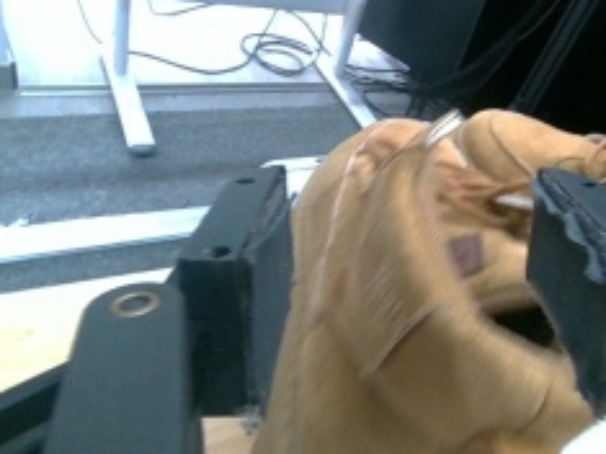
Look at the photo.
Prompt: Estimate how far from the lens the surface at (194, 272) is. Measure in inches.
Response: I'd estimate 3.1 inches.

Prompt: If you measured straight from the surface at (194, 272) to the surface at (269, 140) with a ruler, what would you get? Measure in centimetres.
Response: Around 165.9 centimetres.

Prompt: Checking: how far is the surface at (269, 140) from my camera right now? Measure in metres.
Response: Roughly 1.715 metres.

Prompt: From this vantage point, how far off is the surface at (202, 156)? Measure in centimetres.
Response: It's about 158.9 centimetres away.

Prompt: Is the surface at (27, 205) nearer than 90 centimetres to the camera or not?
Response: no

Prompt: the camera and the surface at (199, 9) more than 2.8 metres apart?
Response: no

